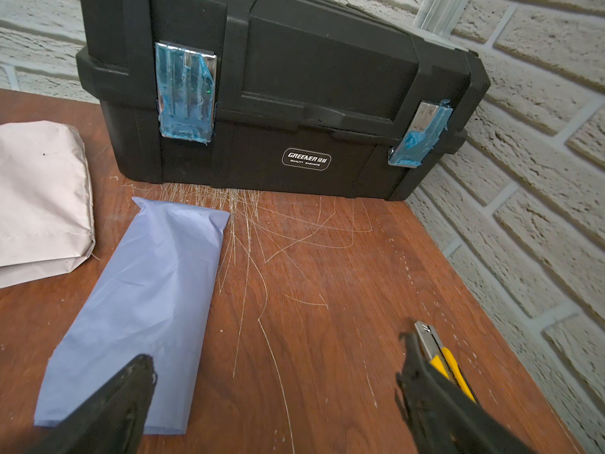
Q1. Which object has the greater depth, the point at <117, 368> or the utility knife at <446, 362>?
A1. the utility knife at <446, 362>

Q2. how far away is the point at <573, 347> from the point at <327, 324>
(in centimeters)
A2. around 22.6 cm

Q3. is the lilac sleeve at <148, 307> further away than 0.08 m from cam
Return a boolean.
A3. true

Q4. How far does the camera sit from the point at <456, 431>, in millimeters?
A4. around 69 mm

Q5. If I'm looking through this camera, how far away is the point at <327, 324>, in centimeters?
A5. around 22.7 cm

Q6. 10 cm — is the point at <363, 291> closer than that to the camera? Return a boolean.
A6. false

